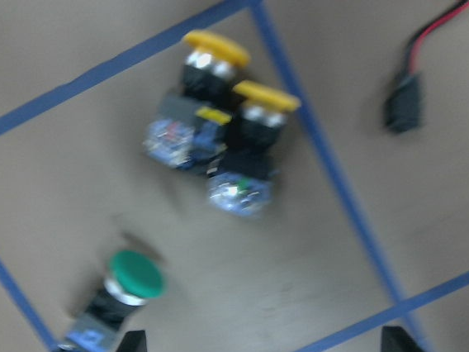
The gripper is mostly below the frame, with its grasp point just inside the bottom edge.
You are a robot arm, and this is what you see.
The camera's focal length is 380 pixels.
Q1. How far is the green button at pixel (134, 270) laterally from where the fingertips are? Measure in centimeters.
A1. Probably 7.3 cm to the left.

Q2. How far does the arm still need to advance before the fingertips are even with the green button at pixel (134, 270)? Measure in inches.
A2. The green button at pixel (134, 270): 3.1 in.

